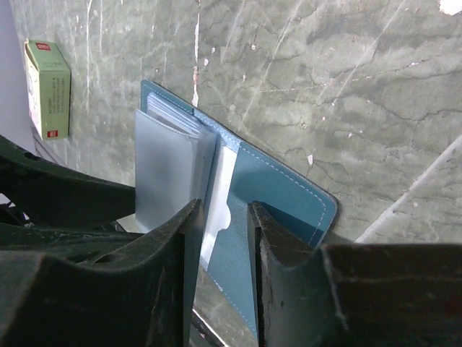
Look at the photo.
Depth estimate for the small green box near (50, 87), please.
About 32 cm.
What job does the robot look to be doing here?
It seems to be handling a blue-grey book or wallet-like item on a grey surface.
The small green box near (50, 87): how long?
I'd guess 12 cm.
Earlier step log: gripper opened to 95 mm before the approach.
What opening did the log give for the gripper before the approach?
95 mm
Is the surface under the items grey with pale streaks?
Yes, it's grey with pale streaks.
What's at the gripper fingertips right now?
The fingertips are at a blue-grey item with stitched edges, though a firm grip isn't clear.
